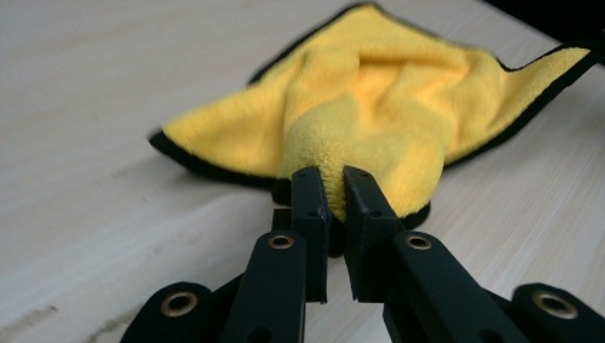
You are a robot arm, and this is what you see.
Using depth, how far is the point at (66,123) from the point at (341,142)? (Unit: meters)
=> 0.186 metres.
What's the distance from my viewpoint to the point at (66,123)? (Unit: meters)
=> 0.207 metres.
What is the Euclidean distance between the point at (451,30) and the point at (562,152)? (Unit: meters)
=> 0.218 metres.
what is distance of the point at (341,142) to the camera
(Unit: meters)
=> 0.165 metres.
